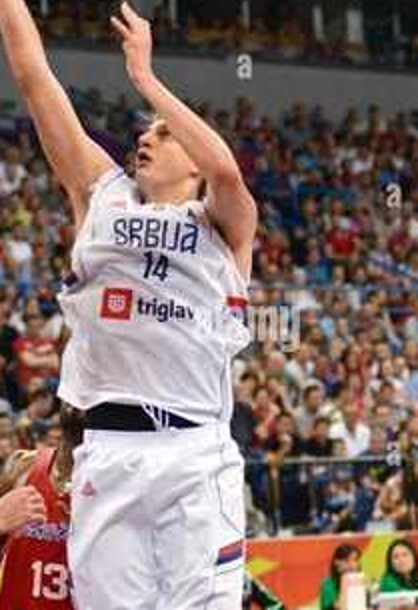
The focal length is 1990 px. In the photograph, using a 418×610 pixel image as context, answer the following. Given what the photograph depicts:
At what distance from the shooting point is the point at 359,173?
89.4ft

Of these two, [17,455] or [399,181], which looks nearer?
[17,455]

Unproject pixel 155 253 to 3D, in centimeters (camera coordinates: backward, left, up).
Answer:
(-603, 16, 16)

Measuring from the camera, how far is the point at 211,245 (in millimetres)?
6108

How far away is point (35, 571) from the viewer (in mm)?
7211

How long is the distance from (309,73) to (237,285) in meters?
24.6

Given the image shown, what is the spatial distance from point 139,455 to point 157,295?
490 mm

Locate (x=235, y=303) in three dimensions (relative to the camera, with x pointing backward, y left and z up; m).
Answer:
(-6.19, -0.08, 0.01)

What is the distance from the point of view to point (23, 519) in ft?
19.4

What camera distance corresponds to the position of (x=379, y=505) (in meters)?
17.9

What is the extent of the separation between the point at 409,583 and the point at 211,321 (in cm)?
1096

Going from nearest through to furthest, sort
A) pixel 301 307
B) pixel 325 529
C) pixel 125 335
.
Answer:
pixel 125 335 → pixel 325 529 → pixel 301 307

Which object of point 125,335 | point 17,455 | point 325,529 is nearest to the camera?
point 125,335

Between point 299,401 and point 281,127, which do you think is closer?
point 299,401

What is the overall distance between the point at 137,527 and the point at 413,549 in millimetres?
11286

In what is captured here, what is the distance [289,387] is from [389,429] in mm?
1241

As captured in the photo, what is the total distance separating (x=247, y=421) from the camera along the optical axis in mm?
17925

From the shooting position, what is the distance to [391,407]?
19.5 m

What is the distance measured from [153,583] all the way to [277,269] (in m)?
17.6

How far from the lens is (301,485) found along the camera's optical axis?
1748 centimetres

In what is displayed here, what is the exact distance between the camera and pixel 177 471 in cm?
586

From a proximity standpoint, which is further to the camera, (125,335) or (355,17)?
(355,17)

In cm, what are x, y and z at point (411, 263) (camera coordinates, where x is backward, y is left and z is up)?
(-2494, -253, 53)
